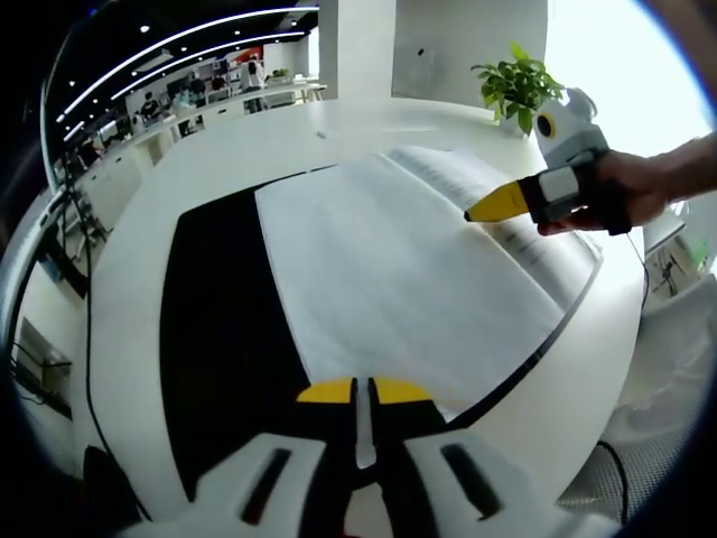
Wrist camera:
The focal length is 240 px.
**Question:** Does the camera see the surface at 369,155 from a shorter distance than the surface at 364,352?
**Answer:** no

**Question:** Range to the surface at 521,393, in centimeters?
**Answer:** 11.0

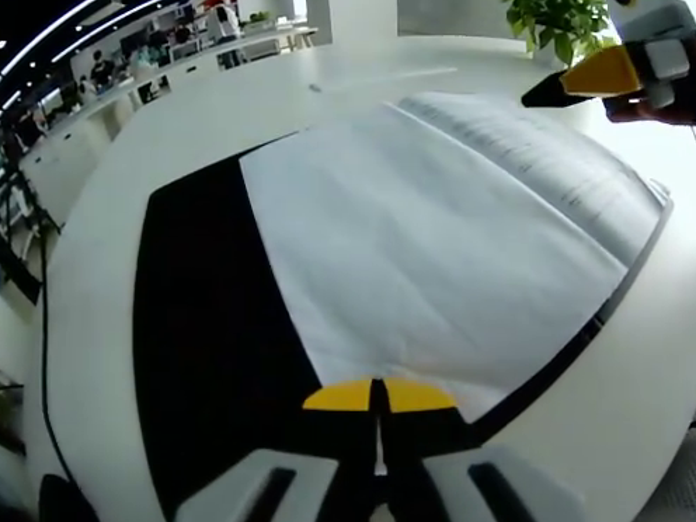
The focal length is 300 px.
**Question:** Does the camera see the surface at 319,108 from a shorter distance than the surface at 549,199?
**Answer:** no

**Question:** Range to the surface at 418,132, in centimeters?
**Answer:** 25.6

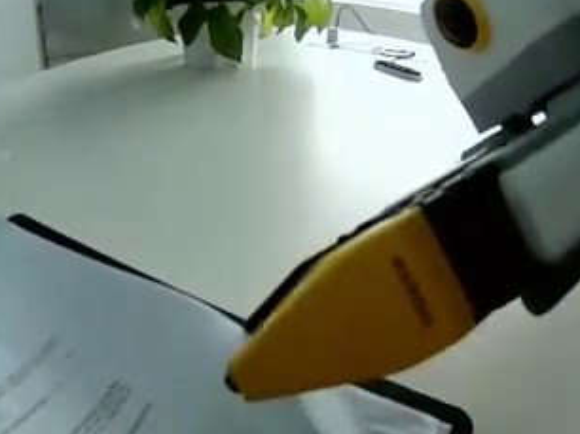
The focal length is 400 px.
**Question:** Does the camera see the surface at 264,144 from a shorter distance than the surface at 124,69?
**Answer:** yes

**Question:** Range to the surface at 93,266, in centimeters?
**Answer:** 19.9

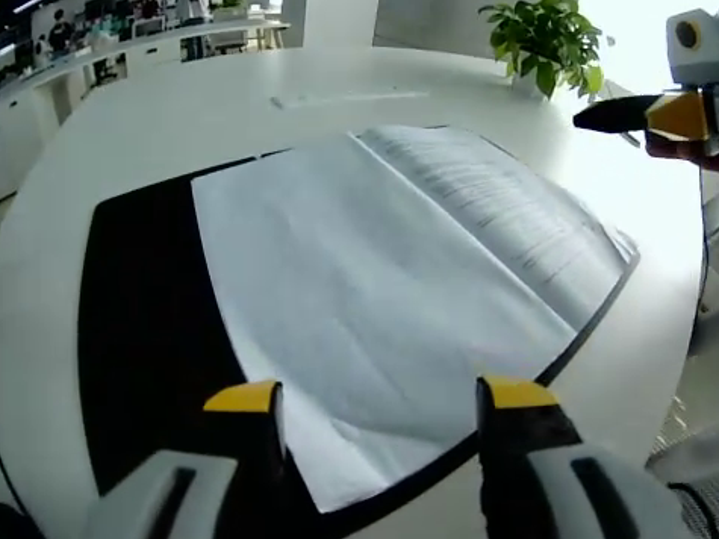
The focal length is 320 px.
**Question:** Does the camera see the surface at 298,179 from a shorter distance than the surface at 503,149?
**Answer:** yes

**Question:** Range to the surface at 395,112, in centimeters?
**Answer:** 43.9

